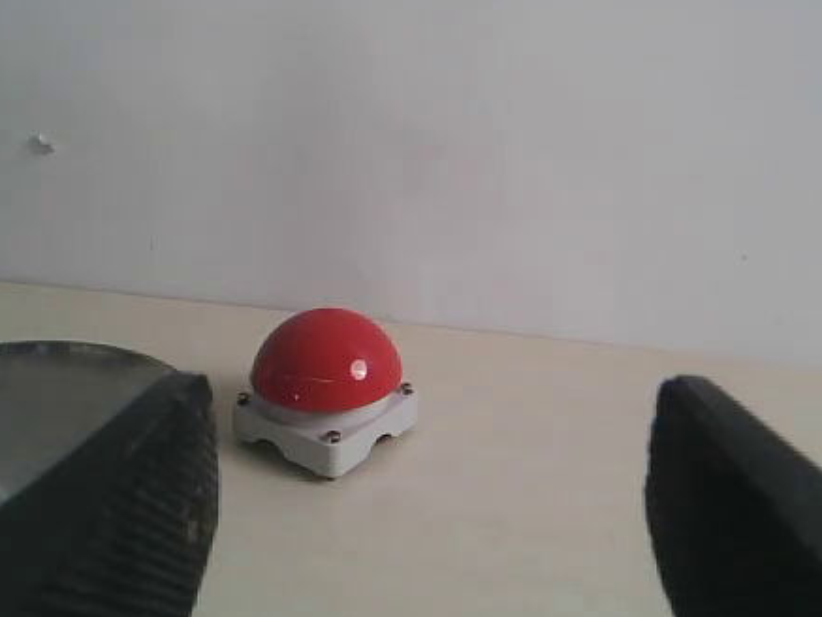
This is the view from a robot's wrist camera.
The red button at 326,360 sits 0.53 m from the camera.
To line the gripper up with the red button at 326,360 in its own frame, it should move 0.06 m to the left and 0.20 m down.
